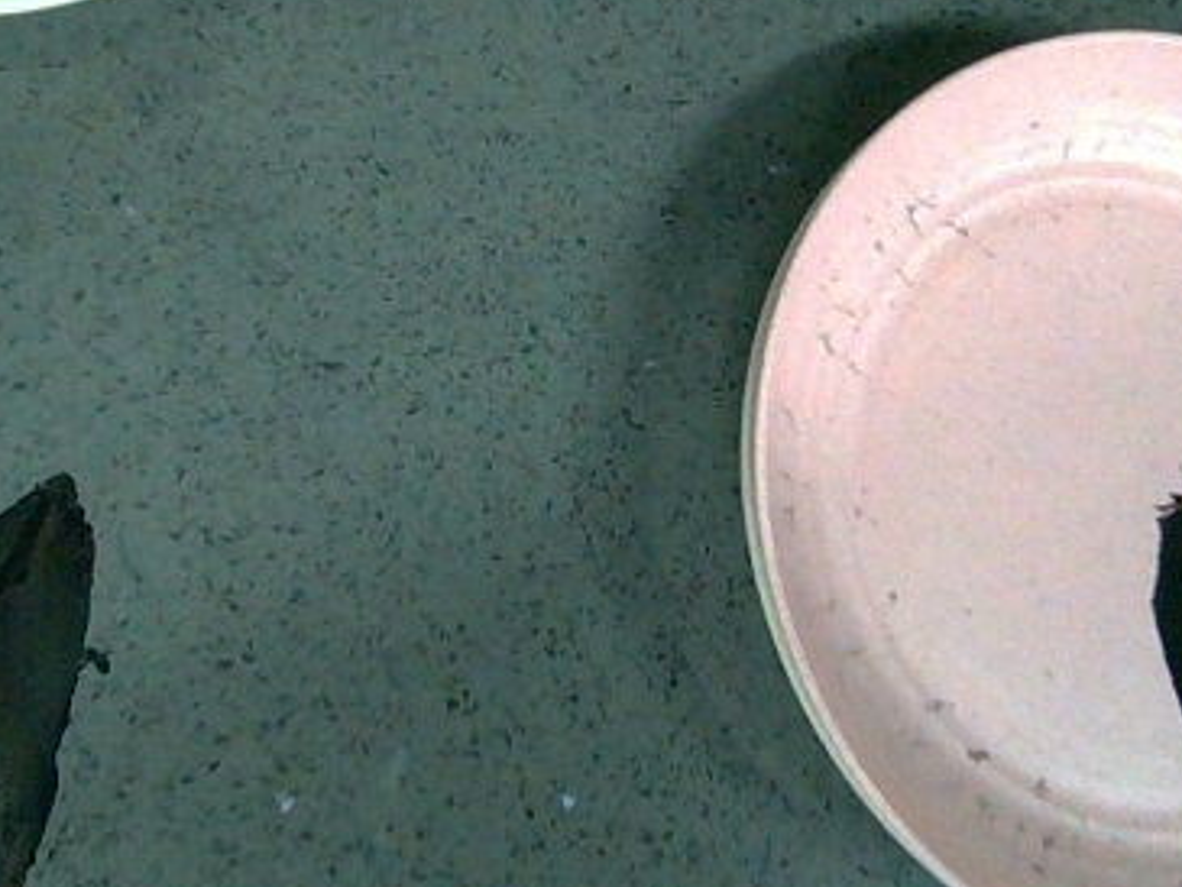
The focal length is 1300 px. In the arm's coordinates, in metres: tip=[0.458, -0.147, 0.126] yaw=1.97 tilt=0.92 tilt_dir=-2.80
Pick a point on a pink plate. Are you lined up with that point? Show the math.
Pink plate: pixel (1128, 267)
Spot straight below the gripper: (455, 697)
Error right in the picture ≈ 0.173 m
Error up in the picture ≈ 0.110 m
Picture right, in the arm's axes = (cos(yaw), sin(yaw)) = (cos(1.97), sin(1.97)) = (-0.389, 0.921)
Picture up, in the arm's axes = (-sin(yaw), cos(yaw)) = (-0.921, -0.389)
Move = error right × picture right + error up × picture up = 0.173 × (-0.389, 0.921) + 0.110 × (-0.921, -0.389) = (-0.169, 0.117) m
Target = tip + move = (0.458, -0.147) + (-0.169, 0.117) = (0.289, -0.030) m
Length of the move = √((-0.169)² + 0.117²) = 0.206 m
Lined up (within 0.02 m)? 0.206 ≥ 0.02, so no
